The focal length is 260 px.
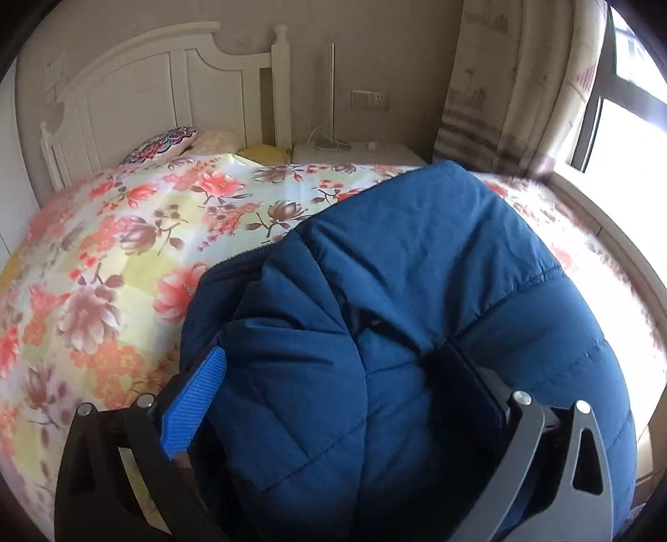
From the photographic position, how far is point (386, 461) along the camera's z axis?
0.264 ft

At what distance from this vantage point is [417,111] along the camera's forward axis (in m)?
0.969

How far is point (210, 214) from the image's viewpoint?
1.016 ft

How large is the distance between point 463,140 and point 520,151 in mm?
251

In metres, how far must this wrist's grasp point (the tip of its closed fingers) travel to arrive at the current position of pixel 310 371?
0.038

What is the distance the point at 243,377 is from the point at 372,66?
1.177 m

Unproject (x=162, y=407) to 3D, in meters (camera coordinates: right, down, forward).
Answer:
(-0.053, 0.041, 0.059)

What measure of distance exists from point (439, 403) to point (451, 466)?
30 mm

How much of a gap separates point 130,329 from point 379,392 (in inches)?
8.24

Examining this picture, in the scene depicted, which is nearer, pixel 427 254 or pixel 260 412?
pixel 260 412

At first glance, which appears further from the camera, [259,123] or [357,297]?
[259,123]

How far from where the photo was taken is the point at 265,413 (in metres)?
0.084

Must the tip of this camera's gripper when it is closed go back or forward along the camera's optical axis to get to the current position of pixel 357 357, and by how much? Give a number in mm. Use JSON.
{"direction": "back", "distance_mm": 26}

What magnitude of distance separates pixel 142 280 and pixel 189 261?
0.199 feet

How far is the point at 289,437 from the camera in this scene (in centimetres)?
7.9

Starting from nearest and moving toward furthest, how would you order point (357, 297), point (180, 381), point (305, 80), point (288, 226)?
point (180, 381)
point (357, 297)
point (288, 226)
point (305, 80)

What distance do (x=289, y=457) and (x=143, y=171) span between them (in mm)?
459

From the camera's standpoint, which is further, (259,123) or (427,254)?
(259,123)

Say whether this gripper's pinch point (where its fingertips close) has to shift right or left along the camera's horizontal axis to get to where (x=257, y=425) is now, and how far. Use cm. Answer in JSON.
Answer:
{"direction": "left", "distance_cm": 2.8}

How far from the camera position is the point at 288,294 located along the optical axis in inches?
4.48

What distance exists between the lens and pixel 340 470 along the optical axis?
0.075m

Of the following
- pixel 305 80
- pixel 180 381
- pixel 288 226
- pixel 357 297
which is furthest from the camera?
pixel 305 80

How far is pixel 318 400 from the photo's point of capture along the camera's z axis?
0.088m

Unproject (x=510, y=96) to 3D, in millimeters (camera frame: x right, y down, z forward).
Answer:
(565, -563, 520)

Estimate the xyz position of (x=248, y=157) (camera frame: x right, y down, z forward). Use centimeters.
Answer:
(-31.4, -43.7, 85.9)

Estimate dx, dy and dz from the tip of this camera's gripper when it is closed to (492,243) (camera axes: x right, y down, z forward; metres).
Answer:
(0.099, -0.054, 0.006)

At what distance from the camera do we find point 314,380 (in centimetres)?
9.2
